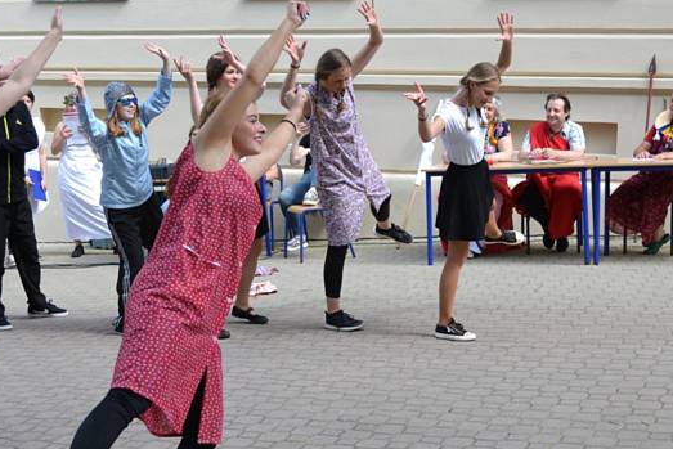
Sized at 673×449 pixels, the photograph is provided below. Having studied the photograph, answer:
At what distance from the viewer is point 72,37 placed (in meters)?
16.8

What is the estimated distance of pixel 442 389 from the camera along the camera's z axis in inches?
300

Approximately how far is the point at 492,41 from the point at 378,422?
817 cm

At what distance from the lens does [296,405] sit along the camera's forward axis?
287 inches

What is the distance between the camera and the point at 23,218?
33.7 feet

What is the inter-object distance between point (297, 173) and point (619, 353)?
724cm

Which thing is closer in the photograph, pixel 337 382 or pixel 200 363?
pixel 200 363

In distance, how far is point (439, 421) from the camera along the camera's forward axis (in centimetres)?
689

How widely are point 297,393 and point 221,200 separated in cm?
297

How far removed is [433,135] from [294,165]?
19.5 feet

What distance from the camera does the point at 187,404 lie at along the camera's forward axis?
4.72 metres

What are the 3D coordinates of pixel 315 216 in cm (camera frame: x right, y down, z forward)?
(-22, -8, 1528)

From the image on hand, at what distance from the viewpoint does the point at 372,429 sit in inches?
266

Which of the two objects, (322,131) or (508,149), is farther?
(508,149)

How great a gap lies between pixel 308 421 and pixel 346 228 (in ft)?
9.08

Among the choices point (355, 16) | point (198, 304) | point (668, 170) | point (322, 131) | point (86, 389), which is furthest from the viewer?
point (355, 16)

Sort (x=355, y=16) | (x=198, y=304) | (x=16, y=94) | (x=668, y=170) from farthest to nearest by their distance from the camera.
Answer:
(x=355, y=16) > (x=668, y=170) > (x=16, y=94) > (x=198, y=304)

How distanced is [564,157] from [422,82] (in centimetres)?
249

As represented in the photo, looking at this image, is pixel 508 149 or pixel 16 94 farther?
pixel 508 149

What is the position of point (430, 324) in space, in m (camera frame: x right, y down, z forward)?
(0.63, 0.67, 9.64)

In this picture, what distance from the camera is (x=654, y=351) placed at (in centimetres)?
848

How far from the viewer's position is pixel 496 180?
43.6 ft

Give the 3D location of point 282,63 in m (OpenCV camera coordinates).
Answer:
(-0.58, -1.73, 15.49)
